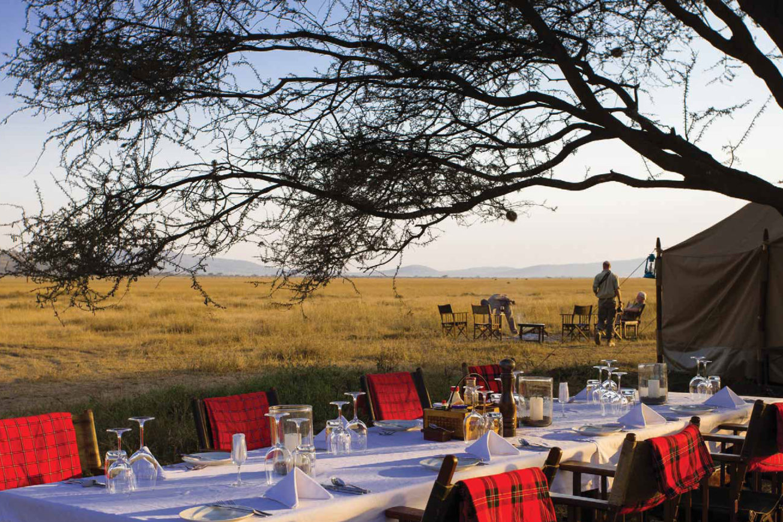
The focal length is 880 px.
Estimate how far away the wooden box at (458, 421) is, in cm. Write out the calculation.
Edge pixels: (422, 418), (498, 413)
Real size ≈ 40.8 cm
Apparent size = √((498 − 422)² + (418 − 413)²) = 76 px
Distance from the camera = focal length × real size / apparent size = 880 × 40.8 / 76 = 472.4 cm
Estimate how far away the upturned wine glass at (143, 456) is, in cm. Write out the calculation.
Edge pixels: (138, 416), (148, 487)
Real size ≈ 29.4 cm
Apparent size = √((148 − 138)² + (487 − 416)²) = 72 px
Distance from the camera = focal length × real size / apparent size = 880 × 29.4 / 72 = 359.3 cm
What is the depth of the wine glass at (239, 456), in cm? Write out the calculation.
Edge pixels: (239, 433), (239, 486)
Real size ≈ 22.1 cm
Apparent size = 486 − 433 = 53 px
Distance from the camera = focal length × real size / apparent size = 880 × 22.1 / 53 = 366.9 cm
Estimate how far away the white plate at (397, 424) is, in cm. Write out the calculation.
Edge pixels: (374, 426), (422, 425)
Real size ≈ 28.3 cm
Apparent size = √((422 − 374)² + (426 − 425)²) = 48 px
Distance from the camera = focal length × real size / apparent size = 880 × 28.3 / 48 = 518.8 cm
